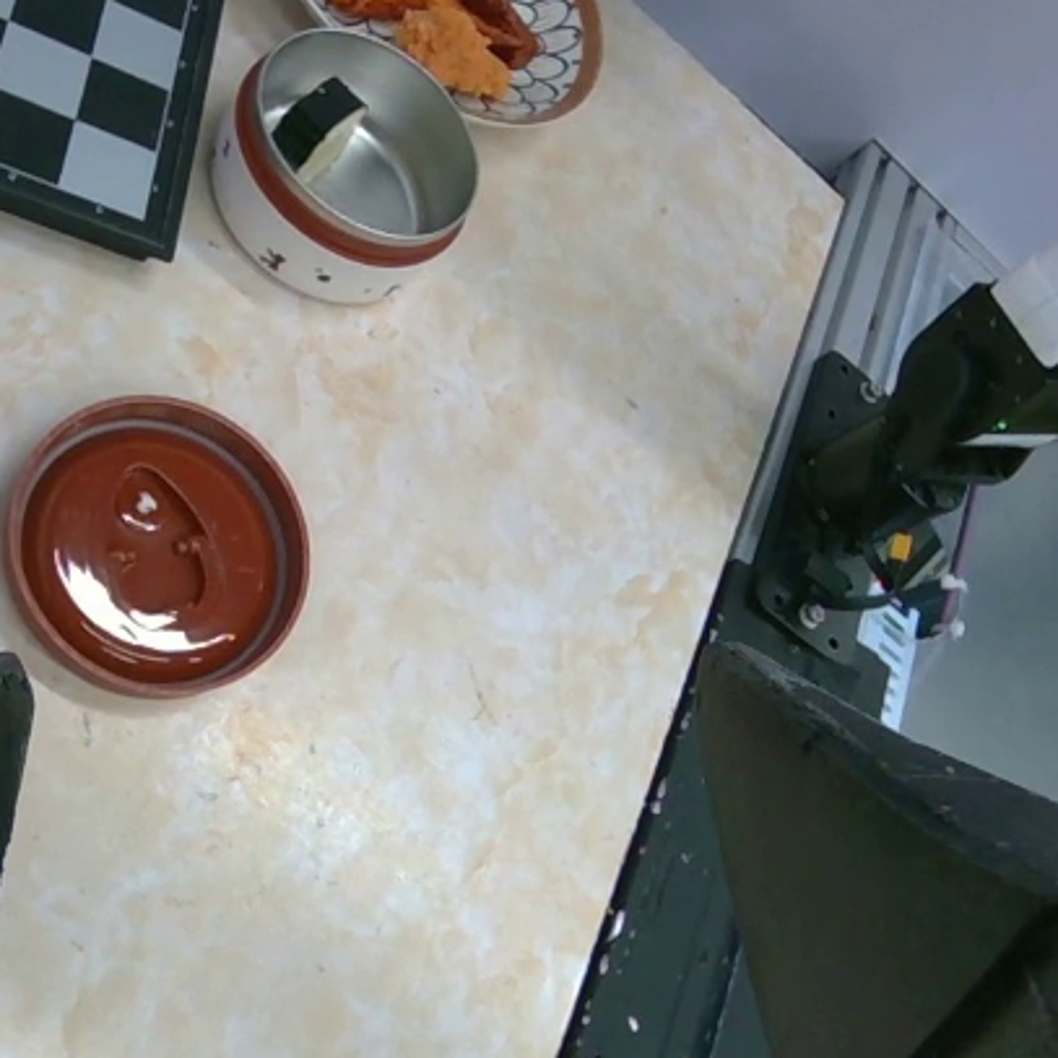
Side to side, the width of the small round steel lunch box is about 109 mm.
